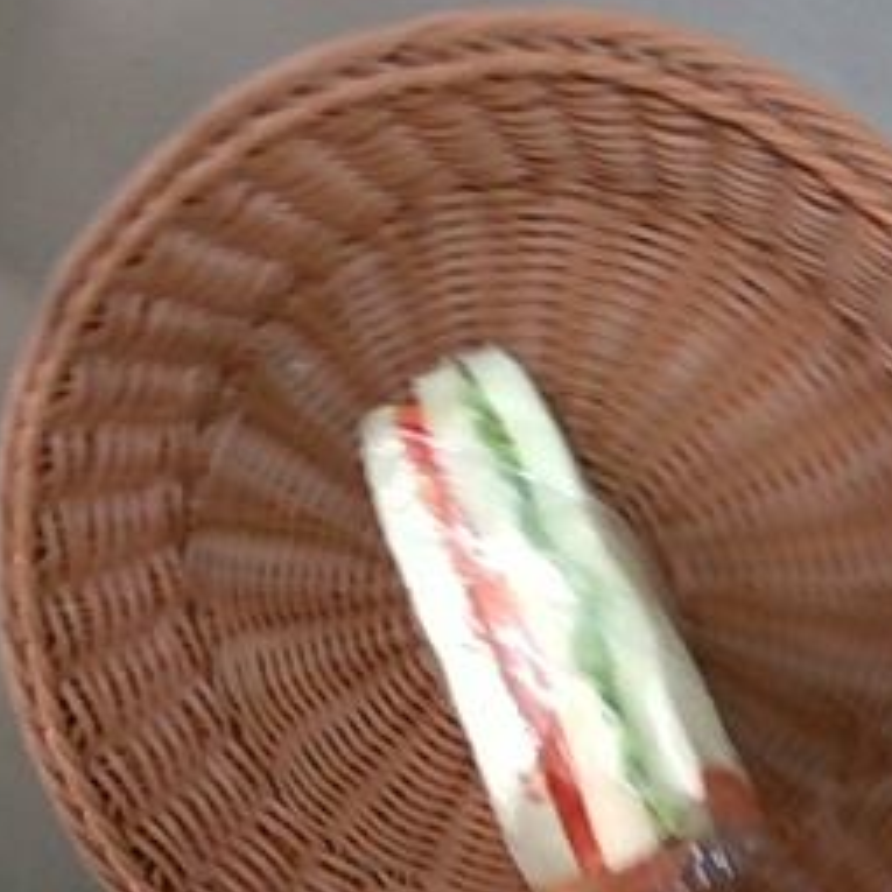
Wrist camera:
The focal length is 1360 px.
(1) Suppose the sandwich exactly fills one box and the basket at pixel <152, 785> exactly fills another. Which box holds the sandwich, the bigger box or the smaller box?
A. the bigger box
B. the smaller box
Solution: B.
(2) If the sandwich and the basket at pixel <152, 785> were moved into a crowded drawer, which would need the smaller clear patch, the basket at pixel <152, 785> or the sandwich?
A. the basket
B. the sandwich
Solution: B.
